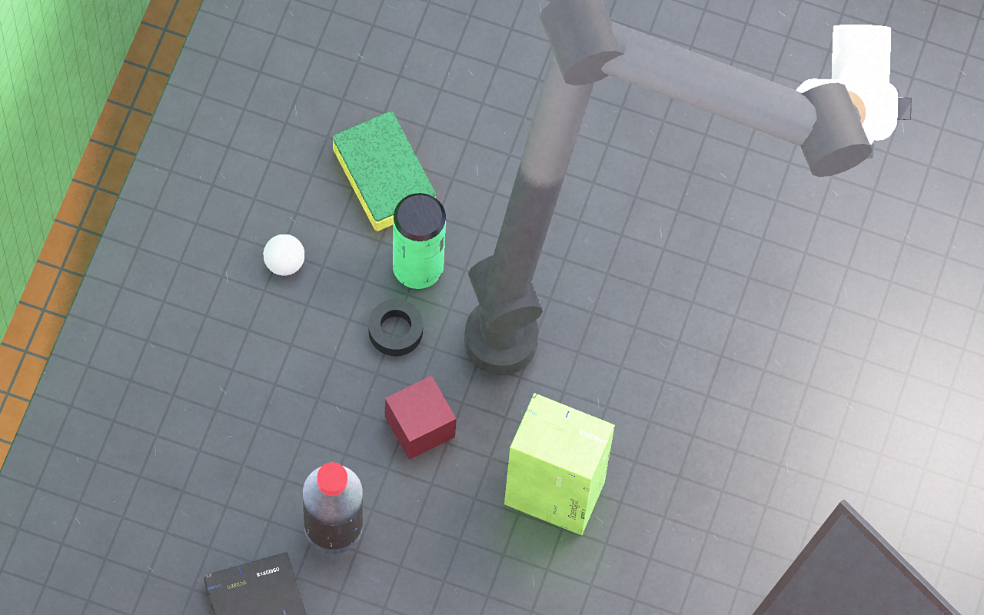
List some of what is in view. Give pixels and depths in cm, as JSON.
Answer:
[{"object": "bottle", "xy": [333, 508], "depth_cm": 364.3}, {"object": "cube", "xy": [420, 417], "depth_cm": 375.0}]

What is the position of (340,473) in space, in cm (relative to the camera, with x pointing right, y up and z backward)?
(-14.8, -16.2, -362.4)

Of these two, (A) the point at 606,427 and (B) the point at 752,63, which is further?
(B) the point at 752,63

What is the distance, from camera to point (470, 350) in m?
3.808

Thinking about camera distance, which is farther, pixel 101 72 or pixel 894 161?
pixel 101 72

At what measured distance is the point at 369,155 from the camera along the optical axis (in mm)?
3883

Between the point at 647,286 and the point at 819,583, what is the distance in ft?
1.306

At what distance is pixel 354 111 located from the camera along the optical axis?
393.7 cm

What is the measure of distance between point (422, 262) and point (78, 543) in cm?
45.0

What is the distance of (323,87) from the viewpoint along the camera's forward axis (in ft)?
12.947

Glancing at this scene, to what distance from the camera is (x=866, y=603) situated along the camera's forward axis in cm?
362.8

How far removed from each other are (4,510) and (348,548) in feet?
1.148

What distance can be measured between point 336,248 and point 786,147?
49.1cm

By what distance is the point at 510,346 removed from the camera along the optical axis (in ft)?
12.457

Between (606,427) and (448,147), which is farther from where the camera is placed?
(448,147)

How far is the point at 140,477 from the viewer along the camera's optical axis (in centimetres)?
377.3

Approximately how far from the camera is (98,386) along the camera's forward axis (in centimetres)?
380.9

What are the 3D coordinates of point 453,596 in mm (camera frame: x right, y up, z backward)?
(-39, -290, -3735)
